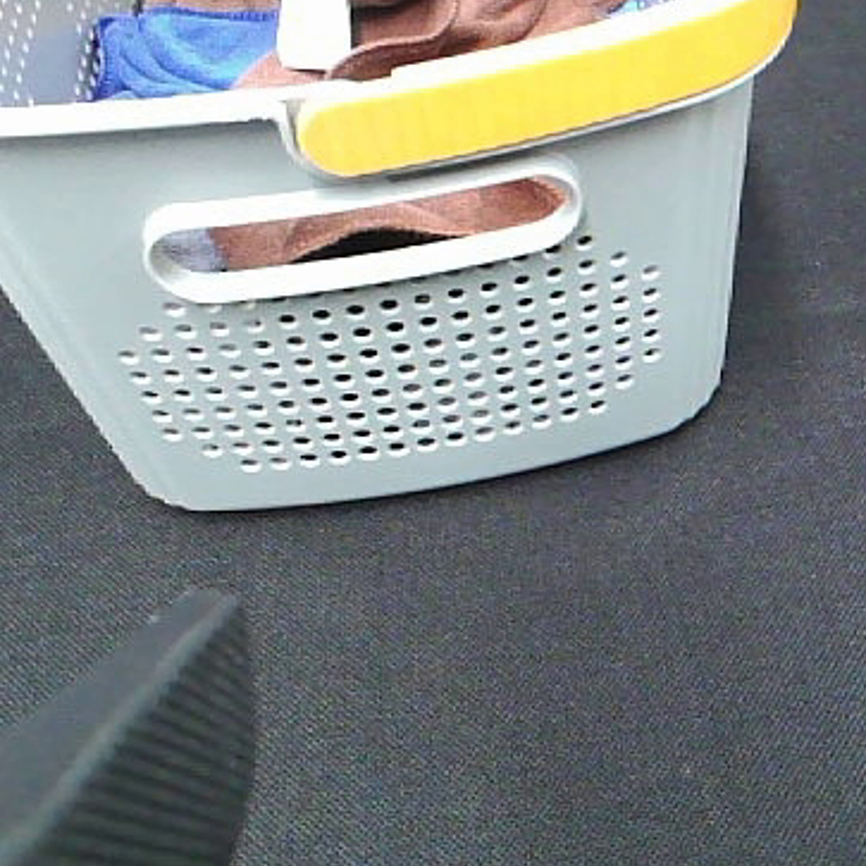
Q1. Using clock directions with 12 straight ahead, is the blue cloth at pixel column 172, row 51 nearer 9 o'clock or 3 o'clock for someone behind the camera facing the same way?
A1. 9 o'clock.

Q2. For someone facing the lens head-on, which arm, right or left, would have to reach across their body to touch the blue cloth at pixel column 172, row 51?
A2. Left.

